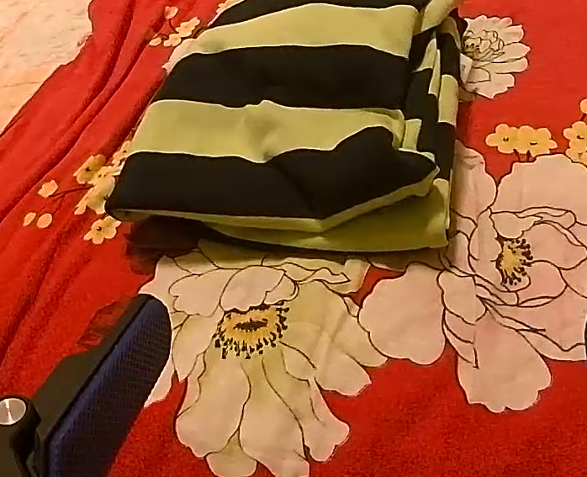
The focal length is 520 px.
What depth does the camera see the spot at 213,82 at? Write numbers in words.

Thirty-three centimetres

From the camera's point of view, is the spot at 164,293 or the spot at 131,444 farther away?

The spot at 164,293

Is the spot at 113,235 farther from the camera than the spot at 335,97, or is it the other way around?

The spot at 113,235

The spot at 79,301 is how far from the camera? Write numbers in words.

Thirty-one centimetres

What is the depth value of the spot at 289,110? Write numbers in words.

Thirty centimetres

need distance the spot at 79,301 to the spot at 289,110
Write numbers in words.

Eighteen centimetres

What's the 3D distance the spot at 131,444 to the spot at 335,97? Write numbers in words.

Twenty-three centimetres

